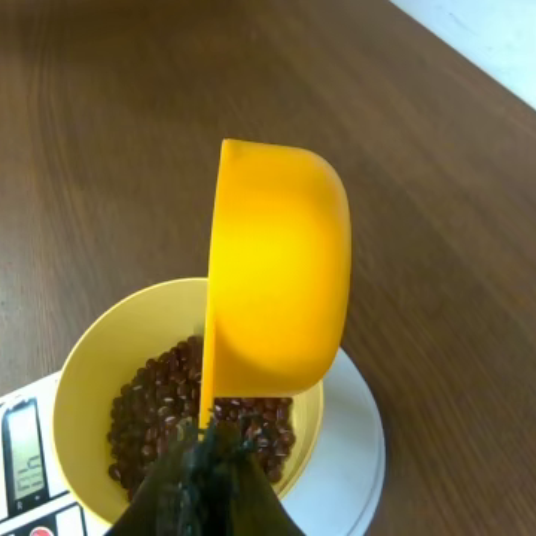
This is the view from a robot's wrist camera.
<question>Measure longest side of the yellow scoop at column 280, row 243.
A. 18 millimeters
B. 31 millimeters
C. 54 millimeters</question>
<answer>C</answer>
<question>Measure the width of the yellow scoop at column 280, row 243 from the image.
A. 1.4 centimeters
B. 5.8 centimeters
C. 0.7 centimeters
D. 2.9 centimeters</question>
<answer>D</answer>
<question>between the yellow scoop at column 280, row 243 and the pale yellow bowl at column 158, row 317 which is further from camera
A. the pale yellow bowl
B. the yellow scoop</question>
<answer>A</answer>
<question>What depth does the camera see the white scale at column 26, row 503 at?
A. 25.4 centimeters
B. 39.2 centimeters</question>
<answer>A</answer>
